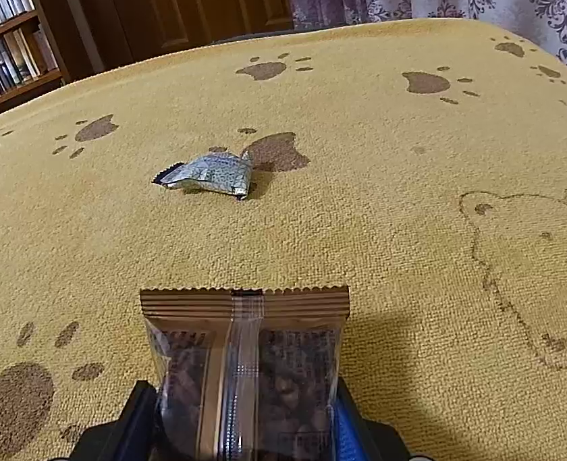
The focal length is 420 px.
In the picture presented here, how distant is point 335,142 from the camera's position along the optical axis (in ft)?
0.770

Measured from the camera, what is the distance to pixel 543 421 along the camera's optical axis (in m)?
0.105

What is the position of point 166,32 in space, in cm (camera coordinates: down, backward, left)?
(-79.5, -146.1, 43.5)

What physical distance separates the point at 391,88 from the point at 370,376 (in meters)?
0.221

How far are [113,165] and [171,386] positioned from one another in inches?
7.65

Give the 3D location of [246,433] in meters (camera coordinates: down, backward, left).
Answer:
(0.050, -0.094, 0.008)

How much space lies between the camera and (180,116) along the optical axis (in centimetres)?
29.3

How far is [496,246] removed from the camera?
0.533ft

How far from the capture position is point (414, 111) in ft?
0.833

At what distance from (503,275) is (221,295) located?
11.1cm

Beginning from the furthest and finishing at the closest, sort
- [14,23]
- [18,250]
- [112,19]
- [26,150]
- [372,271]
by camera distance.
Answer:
[112,19] > [14,23] > [26,150] > [18,250] > [372,271]

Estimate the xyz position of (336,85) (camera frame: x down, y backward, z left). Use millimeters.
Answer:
(-108, -295, -41)

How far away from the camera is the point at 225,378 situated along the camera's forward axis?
0.344ft

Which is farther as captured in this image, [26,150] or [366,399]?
[26,150]

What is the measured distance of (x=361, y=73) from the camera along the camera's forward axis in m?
0.308

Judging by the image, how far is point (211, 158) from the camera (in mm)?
211

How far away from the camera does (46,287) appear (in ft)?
0.595

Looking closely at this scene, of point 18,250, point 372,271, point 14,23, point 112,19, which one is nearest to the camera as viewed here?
point 372,271

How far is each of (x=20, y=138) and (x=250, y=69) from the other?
0.227 m

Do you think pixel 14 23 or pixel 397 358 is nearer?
pixel 397 358

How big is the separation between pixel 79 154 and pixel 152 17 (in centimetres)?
141.5

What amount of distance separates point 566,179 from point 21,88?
166.2 centimetres

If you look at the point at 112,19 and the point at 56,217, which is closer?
the point at 56,217
